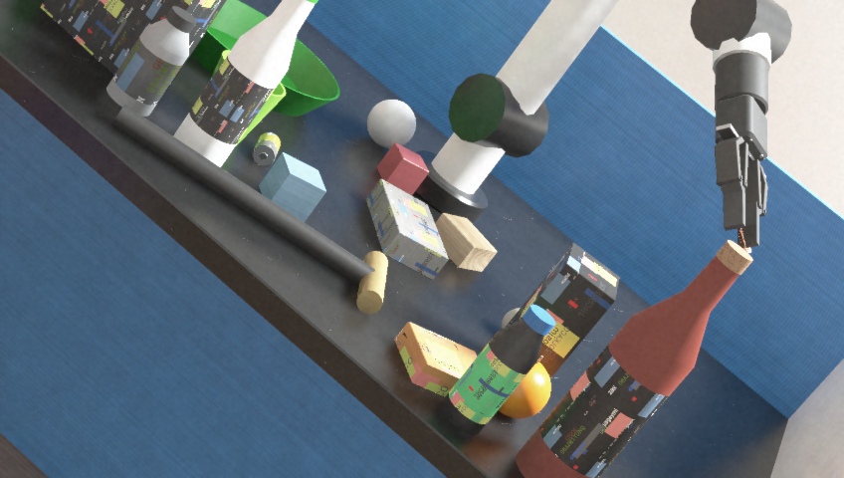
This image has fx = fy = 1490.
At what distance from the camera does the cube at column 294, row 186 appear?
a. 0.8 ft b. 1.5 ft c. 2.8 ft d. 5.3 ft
d
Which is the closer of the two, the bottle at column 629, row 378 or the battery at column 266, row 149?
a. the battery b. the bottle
b
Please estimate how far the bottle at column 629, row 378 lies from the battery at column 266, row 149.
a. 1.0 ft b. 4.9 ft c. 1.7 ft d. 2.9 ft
c
